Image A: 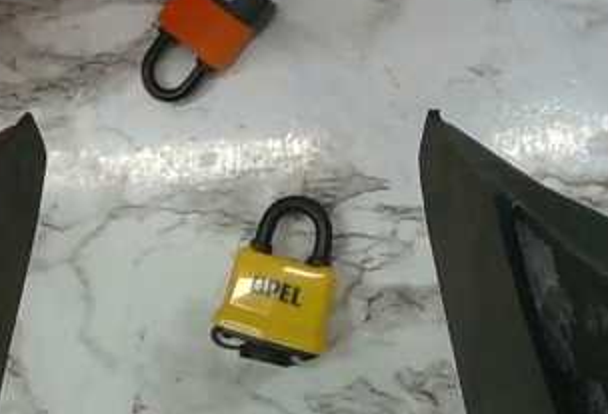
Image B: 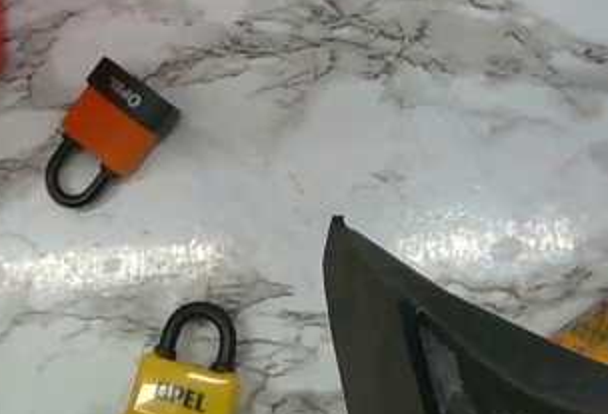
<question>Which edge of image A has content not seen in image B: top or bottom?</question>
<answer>bottom</answer>
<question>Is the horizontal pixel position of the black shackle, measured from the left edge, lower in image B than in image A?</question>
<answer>yes</answer>
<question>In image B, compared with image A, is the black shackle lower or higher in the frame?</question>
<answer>lower</answer>
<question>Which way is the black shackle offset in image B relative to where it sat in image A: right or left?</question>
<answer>left</answer>
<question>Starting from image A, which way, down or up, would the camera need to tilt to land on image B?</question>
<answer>up</answer>
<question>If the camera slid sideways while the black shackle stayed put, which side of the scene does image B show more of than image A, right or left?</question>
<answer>right</answer>
